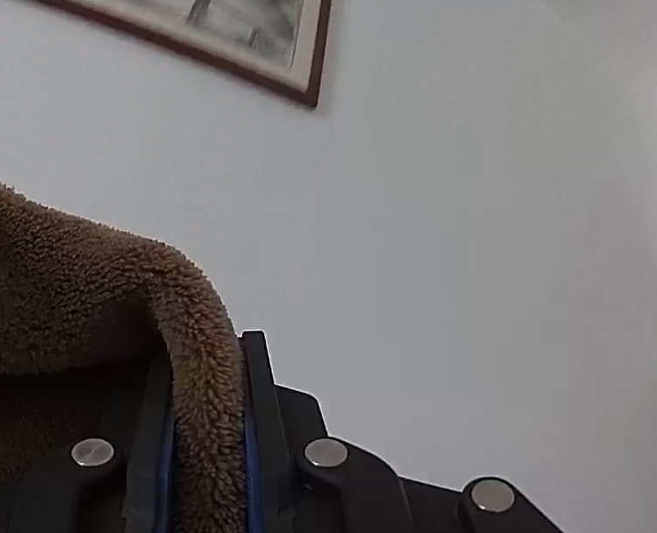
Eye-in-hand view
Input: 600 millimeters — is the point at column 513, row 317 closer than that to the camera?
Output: no
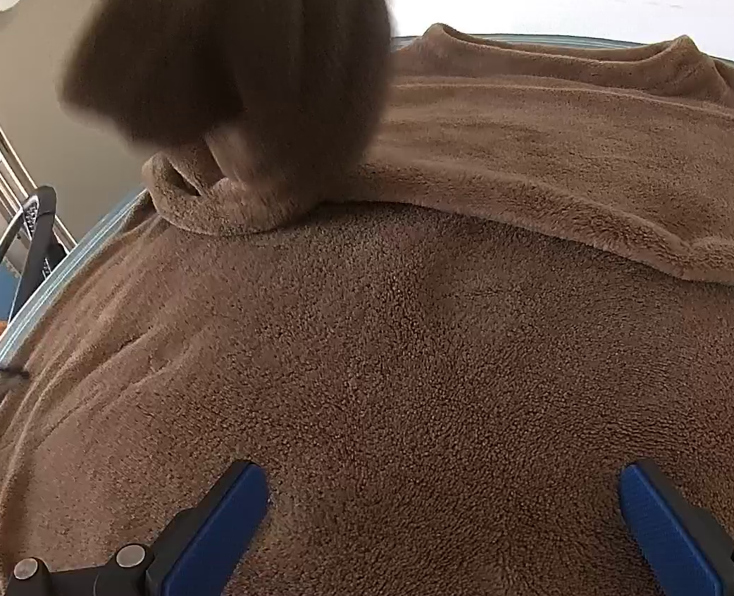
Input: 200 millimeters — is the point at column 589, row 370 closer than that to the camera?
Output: yes
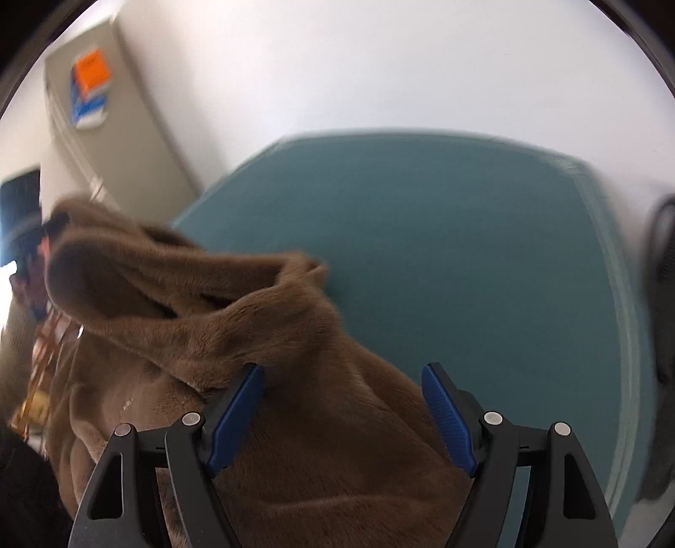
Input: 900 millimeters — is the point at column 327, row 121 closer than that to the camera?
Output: yes
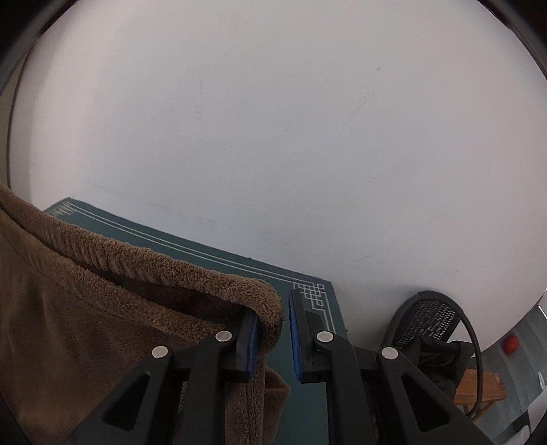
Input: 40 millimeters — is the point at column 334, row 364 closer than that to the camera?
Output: no
